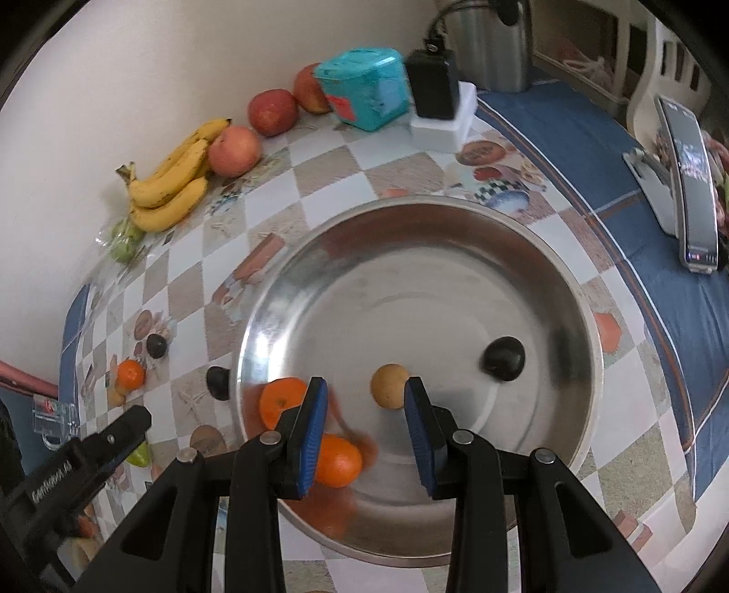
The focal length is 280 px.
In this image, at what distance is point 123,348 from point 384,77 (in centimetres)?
48.0

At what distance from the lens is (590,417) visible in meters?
0.105

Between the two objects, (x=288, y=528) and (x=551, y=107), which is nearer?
(x=288, y=528)

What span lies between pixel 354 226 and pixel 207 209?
9.66 inches

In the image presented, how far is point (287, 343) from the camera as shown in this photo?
0.673ft

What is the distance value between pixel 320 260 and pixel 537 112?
0.315 meters

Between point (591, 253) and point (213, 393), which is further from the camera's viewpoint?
point (213, 393)

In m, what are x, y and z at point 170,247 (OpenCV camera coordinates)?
(-0.267, -0.092, 0.313)

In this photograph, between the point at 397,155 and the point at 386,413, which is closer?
the point at 386,413

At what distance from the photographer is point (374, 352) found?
19.0 cm

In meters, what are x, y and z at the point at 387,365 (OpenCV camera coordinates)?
(0.015, 0.031, 0.166)

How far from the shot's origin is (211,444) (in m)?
0.203

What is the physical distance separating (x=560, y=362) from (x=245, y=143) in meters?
0.387

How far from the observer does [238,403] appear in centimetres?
17.1

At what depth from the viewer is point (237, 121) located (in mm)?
349

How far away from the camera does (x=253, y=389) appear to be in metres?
0.182

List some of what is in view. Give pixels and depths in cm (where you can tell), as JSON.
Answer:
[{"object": "steel bowl", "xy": [587, 365], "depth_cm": 11.7}, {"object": "dark fruit", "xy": [503, 358], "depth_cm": 14.5}, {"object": "small brown fruit", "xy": [389, 386], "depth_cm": 15.8}, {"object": "stand", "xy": [659, 199]}, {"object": "metal flask", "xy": [494, 41]}, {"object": "white block", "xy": [440, 134], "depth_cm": 21.5}]

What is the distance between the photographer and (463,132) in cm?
21.8
